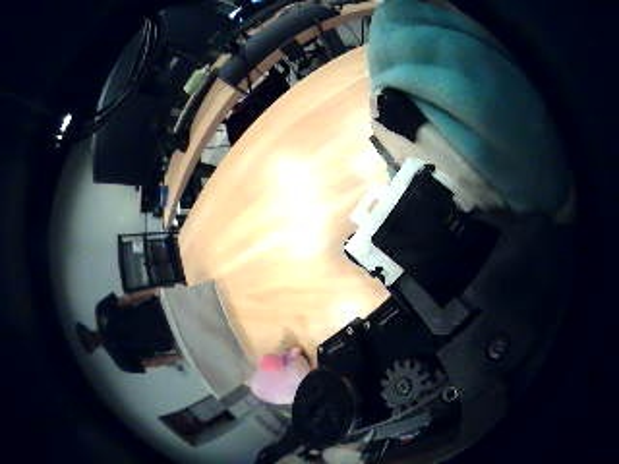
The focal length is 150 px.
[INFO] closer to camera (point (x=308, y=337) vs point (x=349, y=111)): point (x=349, y=111)
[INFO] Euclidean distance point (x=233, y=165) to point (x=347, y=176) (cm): 28.5
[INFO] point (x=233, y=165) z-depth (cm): 31.6
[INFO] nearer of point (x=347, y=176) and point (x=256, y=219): point (x=347, y=176)
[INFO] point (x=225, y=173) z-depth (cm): 33.5
